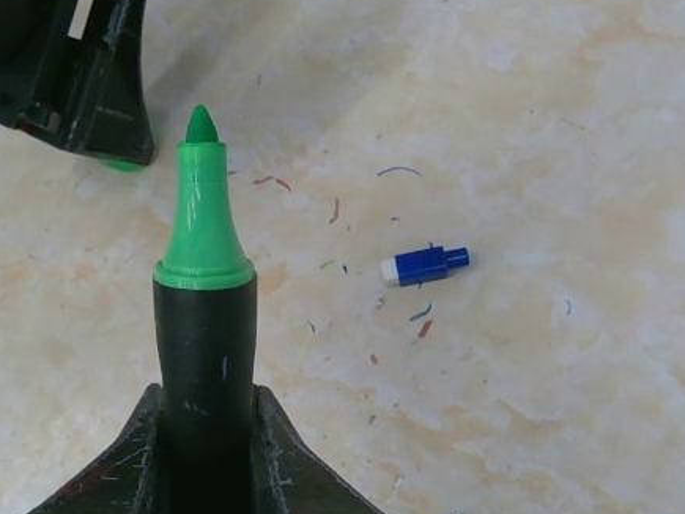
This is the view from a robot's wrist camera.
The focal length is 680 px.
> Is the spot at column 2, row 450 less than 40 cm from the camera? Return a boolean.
true
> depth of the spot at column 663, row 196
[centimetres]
33.6 cm, roughly.
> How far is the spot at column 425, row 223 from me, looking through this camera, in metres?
Around 0.350 m.
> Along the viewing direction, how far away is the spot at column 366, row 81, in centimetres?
The camera is 39.0 cm from the spot at column 366, row 81.
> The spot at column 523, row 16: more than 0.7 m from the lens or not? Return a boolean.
false
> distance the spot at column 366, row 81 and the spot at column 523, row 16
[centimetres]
About 8.7 cm.
